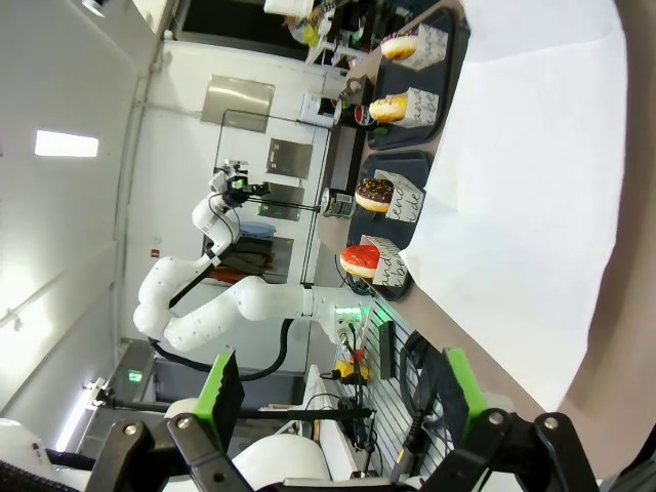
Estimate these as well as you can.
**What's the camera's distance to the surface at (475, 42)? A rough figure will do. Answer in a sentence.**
The surface at (475, 42) appears at a camera distance of 0.42 m.

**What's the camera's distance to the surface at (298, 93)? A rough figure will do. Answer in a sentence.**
The surface at (298, 93) appears at a camera distance of 3.76 m.

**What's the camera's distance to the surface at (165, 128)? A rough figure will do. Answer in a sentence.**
The surface at (165, 128) appears at a camera distance of 3.66 m.

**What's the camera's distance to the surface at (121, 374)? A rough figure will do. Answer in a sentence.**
The surface at (121, 374) appears at a camera distance of 3.66 m.

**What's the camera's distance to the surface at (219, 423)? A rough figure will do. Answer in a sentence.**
The surface at (219, 423) appears at a camera distance of 0.10 m.

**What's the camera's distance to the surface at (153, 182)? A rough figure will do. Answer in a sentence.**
The surface at (153, 182) appears at a camera distance of 3.79 m.

